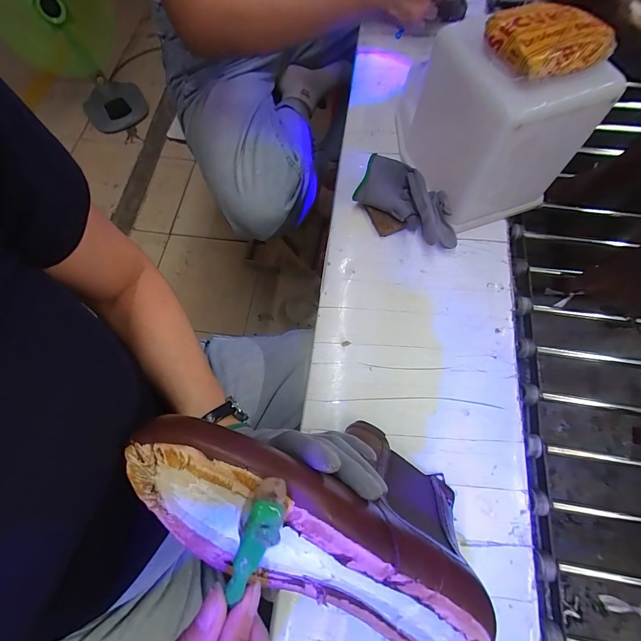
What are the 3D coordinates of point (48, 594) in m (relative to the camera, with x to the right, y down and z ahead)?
(-0.234, 0.235, 0.286)

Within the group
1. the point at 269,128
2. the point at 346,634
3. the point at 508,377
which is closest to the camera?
the point at 346,634

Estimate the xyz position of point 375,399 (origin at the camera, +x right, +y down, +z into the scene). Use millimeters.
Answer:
(60, 86, 367)

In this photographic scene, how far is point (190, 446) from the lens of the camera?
0.586 ft

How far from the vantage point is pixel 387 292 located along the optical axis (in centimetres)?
41.0

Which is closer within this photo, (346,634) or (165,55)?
(346,634)

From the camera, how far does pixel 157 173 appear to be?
163.0 centimetres

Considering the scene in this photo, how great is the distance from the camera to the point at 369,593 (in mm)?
198

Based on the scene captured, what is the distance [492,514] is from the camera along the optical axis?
32.4 cm

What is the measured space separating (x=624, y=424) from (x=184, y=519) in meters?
0.668

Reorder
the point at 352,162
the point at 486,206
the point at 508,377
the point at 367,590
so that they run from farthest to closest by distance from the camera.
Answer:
the point at 352,162 > the point at 486,206 > the point at 508,377 > the point at 367,590

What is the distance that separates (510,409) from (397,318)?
155 mm

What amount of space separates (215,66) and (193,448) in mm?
709

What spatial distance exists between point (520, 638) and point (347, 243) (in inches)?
16.88

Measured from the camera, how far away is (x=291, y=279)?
129.3 cm

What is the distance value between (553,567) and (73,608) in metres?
0.448

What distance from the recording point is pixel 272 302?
1292 millimetres

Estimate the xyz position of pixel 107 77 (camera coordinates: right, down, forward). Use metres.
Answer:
(-1.043, -1.191, 1.632)

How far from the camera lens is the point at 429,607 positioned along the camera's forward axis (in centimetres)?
20.1

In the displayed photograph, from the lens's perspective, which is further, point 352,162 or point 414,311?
point 352,162

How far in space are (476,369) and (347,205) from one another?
0.885 ft

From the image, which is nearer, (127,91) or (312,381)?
(312,381)

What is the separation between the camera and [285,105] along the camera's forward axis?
2.300 feet
